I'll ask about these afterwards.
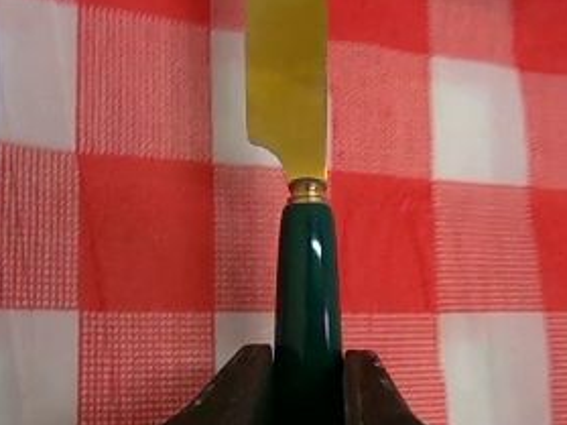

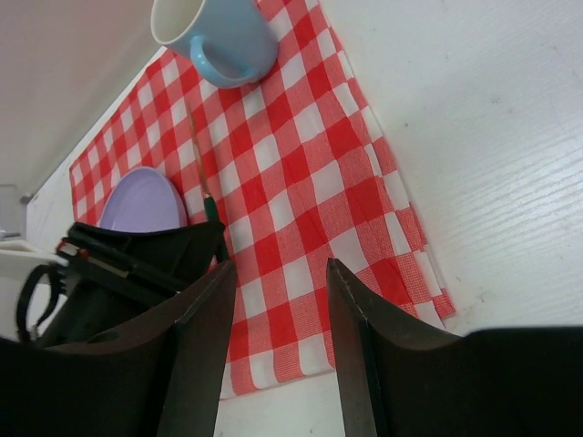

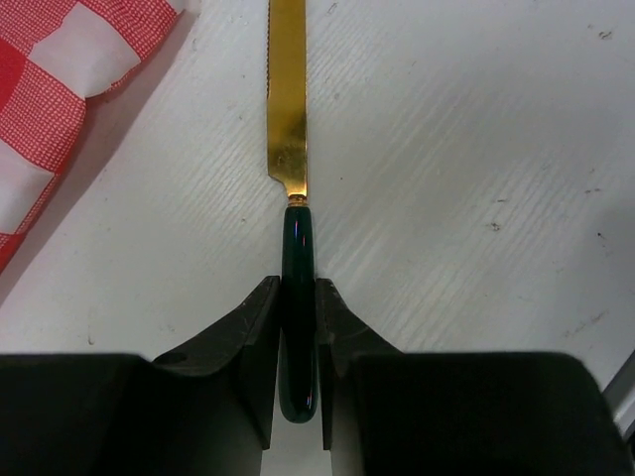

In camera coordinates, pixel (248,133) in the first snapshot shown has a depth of 0.15 m.
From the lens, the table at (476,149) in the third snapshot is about 0.15 m away.
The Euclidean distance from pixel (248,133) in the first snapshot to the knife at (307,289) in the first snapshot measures 0.03 m.
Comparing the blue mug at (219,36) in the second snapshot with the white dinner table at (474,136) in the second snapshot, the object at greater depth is the blue mug.
